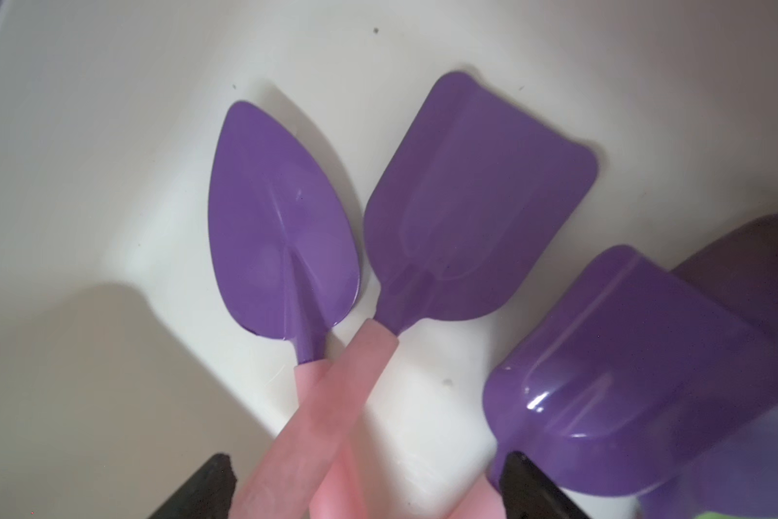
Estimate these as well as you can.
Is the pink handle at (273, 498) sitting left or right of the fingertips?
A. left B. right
A

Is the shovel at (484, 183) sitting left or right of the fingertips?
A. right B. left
A

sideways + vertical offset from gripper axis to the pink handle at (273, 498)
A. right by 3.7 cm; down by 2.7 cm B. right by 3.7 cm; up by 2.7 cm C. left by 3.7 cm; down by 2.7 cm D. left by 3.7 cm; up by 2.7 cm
C

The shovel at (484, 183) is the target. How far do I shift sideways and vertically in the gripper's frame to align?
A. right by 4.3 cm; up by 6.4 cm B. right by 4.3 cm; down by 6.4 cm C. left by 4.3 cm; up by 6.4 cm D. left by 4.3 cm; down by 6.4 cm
A

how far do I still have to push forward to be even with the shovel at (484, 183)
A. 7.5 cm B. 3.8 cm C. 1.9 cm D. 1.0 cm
A

